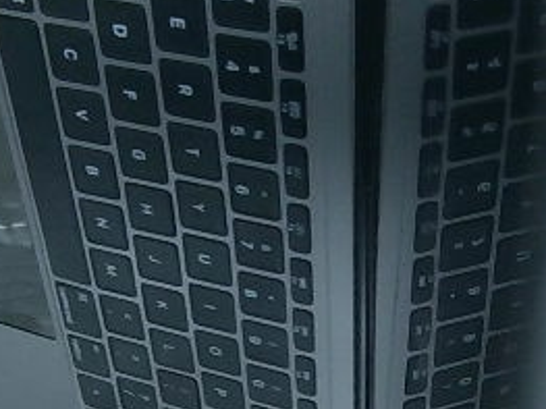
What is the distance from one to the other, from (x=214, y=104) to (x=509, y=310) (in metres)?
0.124

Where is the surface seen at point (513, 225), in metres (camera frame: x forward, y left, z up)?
(0.311, -0.078, -0.007)

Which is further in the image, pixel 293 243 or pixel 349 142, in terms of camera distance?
pixel 293 243

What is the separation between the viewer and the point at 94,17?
285 mm

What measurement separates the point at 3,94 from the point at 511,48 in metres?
0.160

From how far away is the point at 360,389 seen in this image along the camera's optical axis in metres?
0.319

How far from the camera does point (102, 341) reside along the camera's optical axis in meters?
0.361

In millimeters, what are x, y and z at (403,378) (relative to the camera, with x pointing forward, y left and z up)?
(319, -44, -59)

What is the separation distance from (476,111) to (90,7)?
11.4cm

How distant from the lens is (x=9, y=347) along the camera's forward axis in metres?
0.393

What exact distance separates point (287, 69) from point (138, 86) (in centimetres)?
4.9

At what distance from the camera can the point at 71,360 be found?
37.7 cm

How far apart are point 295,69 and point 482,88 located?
5.5 cm

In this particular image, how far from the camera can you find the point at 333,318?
0.306 meters

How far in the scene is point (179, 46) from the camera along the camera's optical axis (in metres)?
0.279

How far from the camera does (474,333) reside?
12.54 inches

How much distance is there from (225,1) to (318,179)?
2.20 inches

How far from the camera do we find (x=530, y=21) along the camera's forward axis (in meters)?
0.281

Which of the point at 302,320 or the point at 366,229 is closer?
the point at 366,229

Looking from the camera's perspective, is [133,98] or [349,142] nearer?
[349,142]

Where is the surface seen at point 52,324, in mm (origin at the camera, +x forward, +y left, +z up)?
(371, 84, -46)
